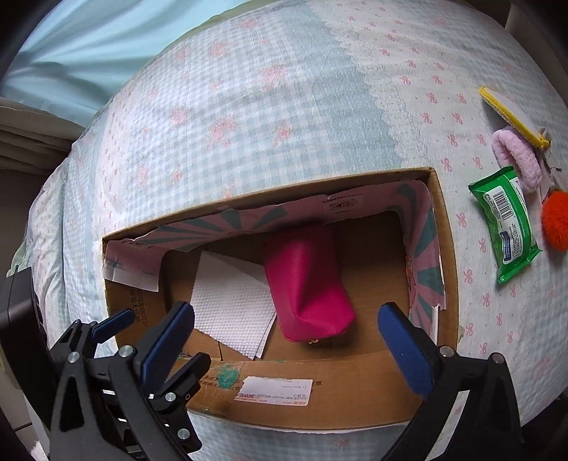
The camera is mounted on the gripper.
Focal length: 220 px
- Any idea how wide the pink zip pouch located at 305,283 is in centimeters?
- 6.3 cm.
- Measure longest side of the pink zip pouch located at 305,283. In centimeters, please.
- 9.5 cm.
- I need to know which is nearer the camera, the open cardboard box located at 319,404 or the white textured cloth located at 230,305.
- The open cardboard box.
- Checking: how far is the pink zip pouch located at 305,283 from my camera right now in centimeters?
- 17.0 cm.
